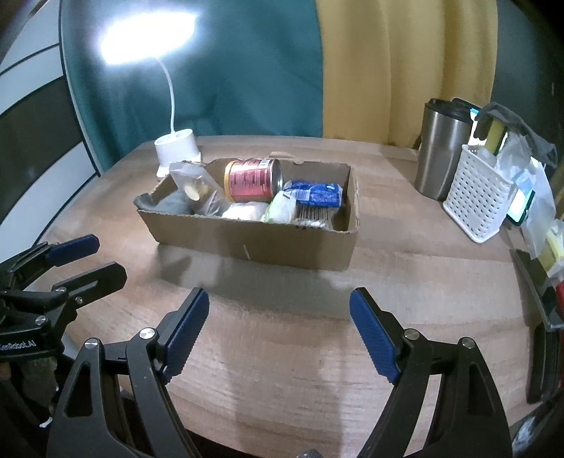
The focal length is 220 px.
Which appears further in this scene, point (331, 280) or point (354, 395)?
point (331, 280)

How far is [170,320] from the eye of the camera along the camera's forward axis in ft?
0.266

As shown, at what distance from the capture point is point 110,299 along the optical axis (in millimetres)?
215

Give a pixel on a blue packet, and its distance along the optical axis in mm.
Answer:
(316, 194), 238 mm

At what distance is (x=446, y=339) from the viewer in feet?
0.503

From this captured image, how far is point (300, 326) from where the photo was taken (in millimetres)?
193

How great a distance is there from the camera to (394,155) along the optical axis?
42.8 cm

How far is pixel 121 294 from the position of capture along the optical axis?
22.2 cm

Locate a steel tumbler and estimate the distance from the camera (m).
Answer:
(442, 155), 0.250 m

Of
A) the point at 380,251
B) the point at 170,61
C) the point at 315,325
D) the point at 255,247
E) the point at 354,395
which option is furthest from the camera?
the point at 170,61

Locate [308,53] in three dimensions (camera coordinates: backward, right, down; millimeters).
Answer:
(-345, 60, -382)

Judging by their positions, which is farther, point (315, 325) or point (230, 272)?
point (230, 272)

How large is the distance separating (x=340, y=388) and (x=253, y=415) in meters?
0.079

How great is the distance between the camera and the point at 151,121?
54.6cm

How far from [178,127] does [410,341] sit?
0.708 m

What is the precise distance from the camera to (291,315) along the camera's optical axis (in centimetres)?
20.1

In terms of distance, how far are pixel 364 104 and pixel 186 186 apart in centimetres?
41.2

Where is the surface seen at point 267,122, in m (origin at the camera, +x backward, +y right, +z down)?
(-0.504, -0.032, -0.280)

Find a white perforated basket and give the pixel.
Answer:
(476, 204)

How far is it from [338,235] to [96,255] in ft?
1.235
